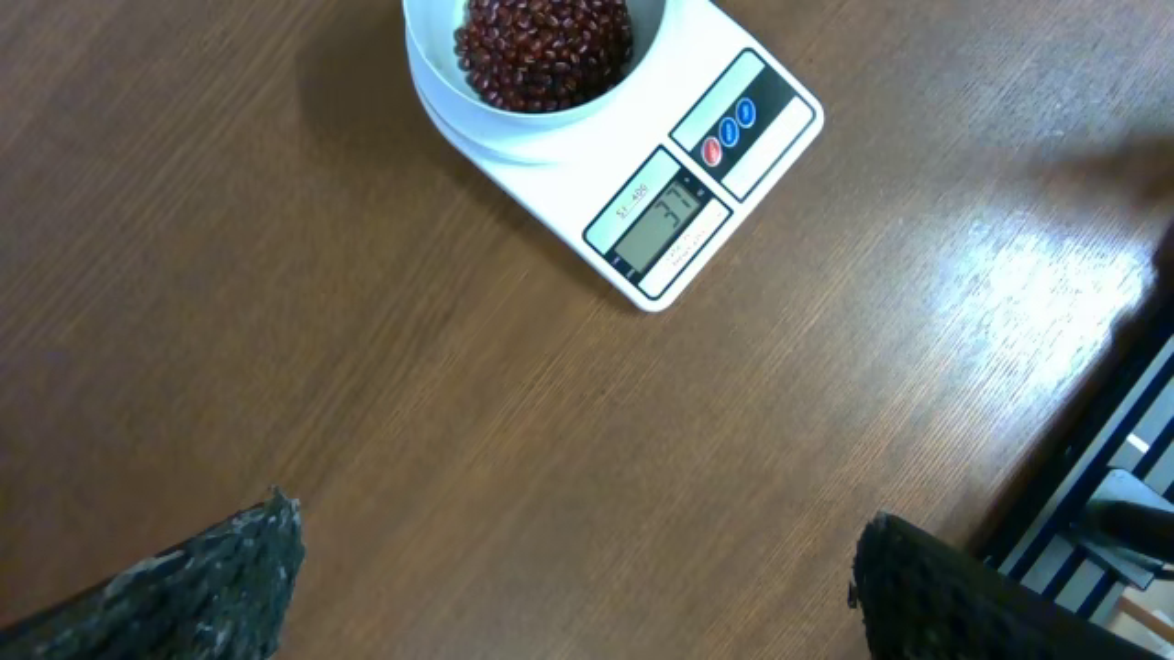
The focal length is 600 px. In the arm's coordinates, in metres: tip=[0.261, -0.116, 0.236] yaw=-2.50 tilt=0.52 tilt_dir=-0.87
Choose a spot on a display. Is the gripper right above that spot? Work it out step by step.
Display: pixel (670, 211)
Going straight down, the gripper lands at: (601, 416)
Error right in the image ≈ 0.037 m
Error up in the image ≈ 0.115 m
Image right, in the arm's axes = (cos(yaw), sin(yaw)) = (cos(-2.50), sin(-2.50)) = (-0.801, -0.598)
Image up, in the arm's axes = (-sin(yaw), cos(yaw)) = (0.598, -0.801)
Move = error right × image right + error up × image up = 0.037 × (-0.801, -0.598) + 0.115 × (0.598, -0.801) = (0.039, -0.114) m
Goal = tip + move = (0.261, -0.116) + (0.039, -0.114) = (0.300, -0.230) m
Length of the move = √(0.039² + (-0.114)²) = 0.120 m
Lined up (within 0.02 m)? 0.120 ≥ 0.02, so no
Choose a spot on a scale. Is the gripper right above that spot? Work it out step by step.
Scale: pixel (642, 171)
Going straight down, the gripper lands at: (601, 416)
Error right in the image ≈ 0.022 m
Error up in the image ≈ 0.136 m
Image right, in the arm's axes = (cos(yaw), sin(yaw)) = (cos(-2.50), sin(-2.50)) = (-0.801, -0.598)
Image up, in the arm's axes = (-sin(yaw), cos(yaw)) = (0.598, -0.801)
Move = error right × image right + error up × image up = 0.022 × (-0.801, -0.598) + 0.136 × (0.598, -0.801) = (0.064, -0.122) m
Goal = tip + move = (0.261, -0.116) + (0.064, -0.122) = (0.325, -0.238) m
Length of the move = √(0.064² + (-0.122)²) = 0.138 m
Lined up (within 0.02 m)? 0.138 ≥ 0.02, so no
